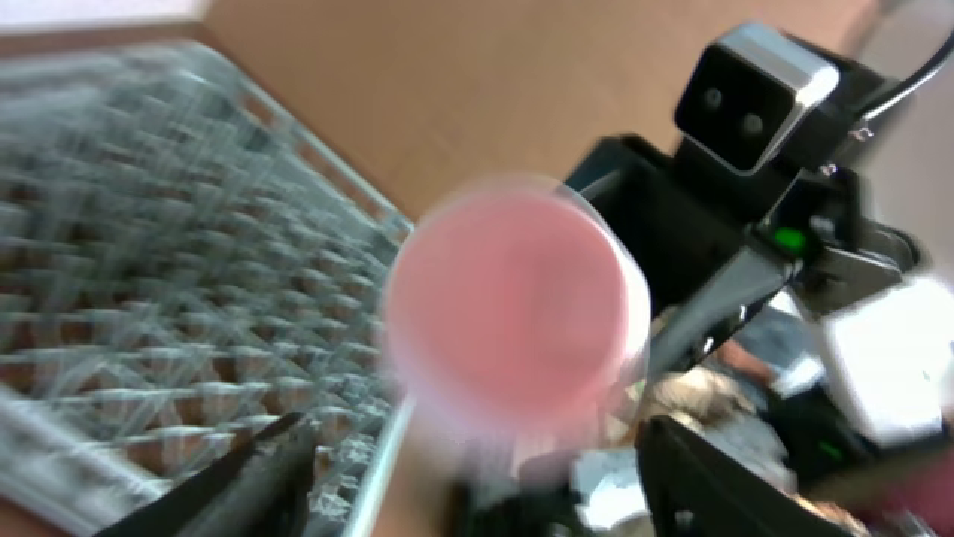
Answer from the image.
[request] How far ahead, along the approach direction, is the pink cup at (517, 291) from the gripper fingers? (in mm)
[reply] That'd be 39 mm.
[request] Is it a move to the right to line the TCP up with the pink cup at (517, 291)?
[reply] Yes
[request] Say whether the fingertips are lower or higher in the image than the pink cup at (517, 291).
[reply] The fingertips are lower in the image.
